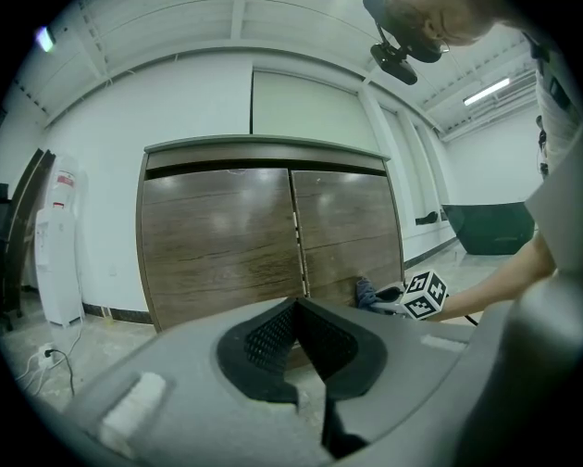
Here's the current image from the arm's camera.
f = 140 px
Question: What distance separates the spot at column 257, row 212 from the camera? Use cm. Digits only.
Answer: 29.8

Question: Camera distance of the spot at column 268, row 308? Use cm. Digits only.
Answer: 9.1

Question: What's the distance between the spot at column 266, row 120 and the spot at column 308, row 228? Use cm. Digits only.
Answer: 127.3

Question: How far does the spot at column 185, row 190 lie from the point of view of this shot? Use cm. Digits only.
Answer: 25.5

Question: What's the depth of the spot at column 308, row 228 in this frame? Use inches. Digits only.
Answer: 12.9

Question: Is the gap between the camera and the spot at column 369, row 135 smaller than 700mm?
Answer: no

